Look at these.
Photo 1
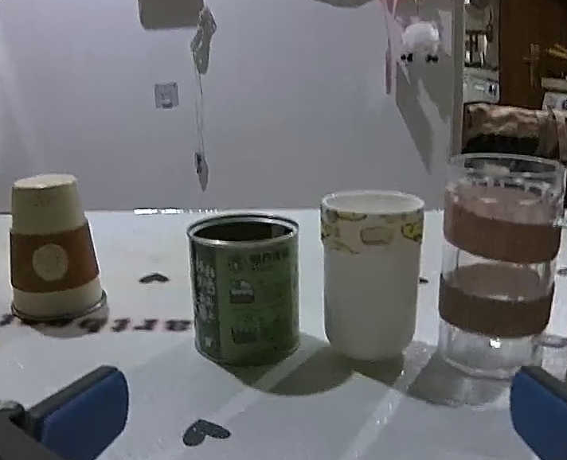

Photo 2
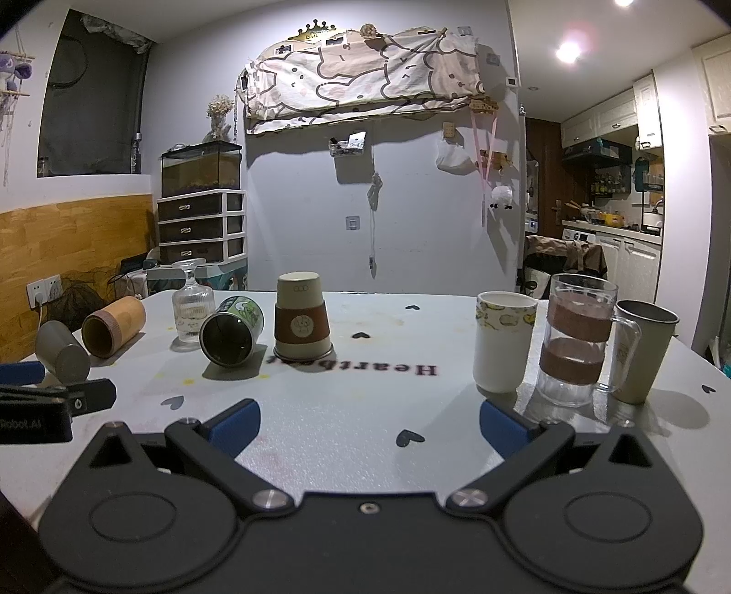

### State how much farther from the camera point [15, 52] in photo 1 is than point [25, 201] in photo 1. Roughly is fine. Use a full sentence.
Compared with point [25, 201] in photo 1, point [15, 52] in photo 1 is farther from the lens by 0.9m.

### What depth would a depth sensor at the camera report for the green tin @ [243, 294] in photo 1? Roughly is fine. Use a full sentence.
The distance from the camera to the green tin @ [243, 294] in photo 1 comes out to 0.4m.

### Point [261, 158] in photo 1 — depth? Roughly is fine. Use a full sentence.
The estimated depth of point [261, 158] in photo 1 from the camera is 1.3m.

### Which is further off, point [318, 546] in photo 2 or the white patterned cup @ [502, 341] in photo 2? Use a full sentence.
As for point [318, 546] in photo 2 and the white patterned cup @ [502, 341] in photo 2, the farther away is the white patterned cup @ [502, 341] in photo 2.

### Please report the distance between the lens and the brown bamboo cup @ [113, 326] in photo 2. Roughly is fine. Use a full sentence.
The z-distance from the camera to the brown bamboo cup @ [113, 326] in photo 2 is 0.4m.

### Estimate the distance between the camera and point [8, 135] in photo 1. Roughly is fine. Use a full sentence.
Seen from the camera, point [8, 135] in photo 1 lies at a depth of 1.3m.

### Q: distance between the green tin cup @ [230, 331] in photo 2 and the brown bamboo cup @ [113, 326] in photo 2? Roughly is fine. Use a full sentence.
The green tin cup @ [230, 331] in photo 2 and the brown bamboo cup @ [113, 326] in photo 2 are 0.2m apart.

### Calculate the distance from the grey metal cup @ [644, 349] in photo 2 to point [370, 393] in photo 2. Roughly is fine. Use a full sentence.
In the real scene, the grey metal cup @ [644, 349] in photo 2 and point [370, 393] in photo 2 are separated by 0.3m, point to point.

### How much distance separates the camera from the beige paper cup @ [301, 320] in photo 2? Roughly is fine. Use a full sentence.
Relative to the camera, the beige paper cup @ [301, 320] in photo 2 sits at a depth of 0.4m.

